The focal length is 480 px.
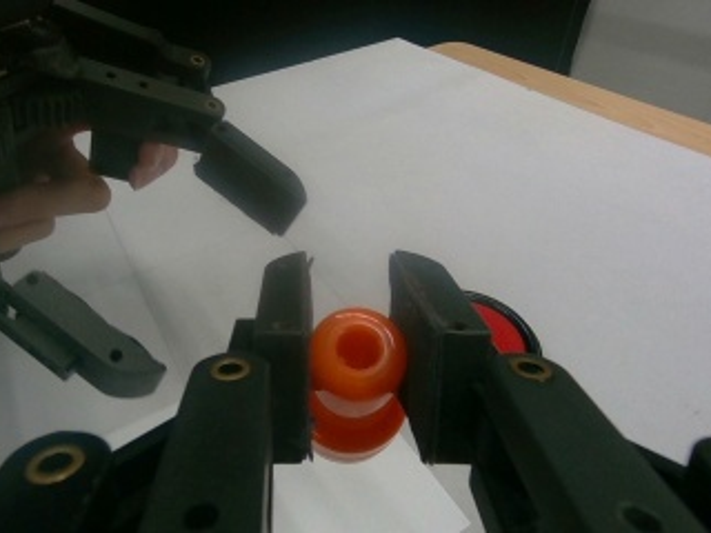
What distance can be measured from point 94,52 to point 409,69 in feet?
1.32

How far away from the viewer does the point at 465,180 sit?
1.154 feet

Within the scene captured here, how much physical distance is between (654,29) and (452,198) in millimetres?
1484

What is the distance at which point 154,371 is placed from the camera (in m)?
0.11

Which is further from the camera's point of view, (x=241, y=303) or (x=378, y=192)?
(x=378, y=192)

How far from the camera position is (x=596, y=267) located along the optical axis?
28.2 centimetres

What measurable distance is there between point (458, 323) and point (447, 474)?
5.39 inches

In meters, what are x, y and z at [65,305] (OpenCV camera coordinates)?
(-0.068, 0.009, 0.106)

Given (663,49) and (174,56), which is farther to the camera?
(663,49)

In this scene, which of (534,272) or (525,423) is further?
(534,272)

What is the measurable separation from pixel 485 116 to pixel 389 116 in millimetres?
81

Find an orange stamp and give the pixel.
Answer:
(356, 358)

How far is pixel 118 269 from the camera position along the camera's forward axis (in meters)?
0.28

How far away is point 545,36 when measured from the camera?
4.376 feet

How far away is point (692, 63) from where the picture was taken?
1.42 m

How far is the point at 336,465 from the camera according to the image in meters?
0.19

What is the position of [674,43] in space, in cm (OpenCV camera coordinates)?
(87.6, -61.9, 142.5)

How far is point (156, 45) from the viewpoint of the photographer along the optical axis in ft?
0.53
